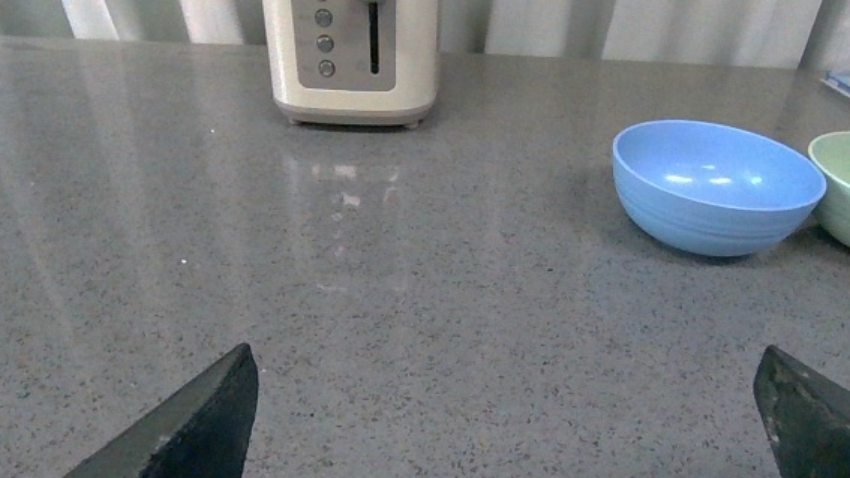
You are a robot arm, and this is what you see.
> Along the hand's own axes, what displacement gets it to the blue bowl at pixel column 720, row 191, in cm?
right 19.5 centimeters, then down 11.8 centimeters, then forward 32.1 centimeters
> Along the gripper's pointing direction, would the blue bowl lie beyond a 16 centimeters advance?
yes
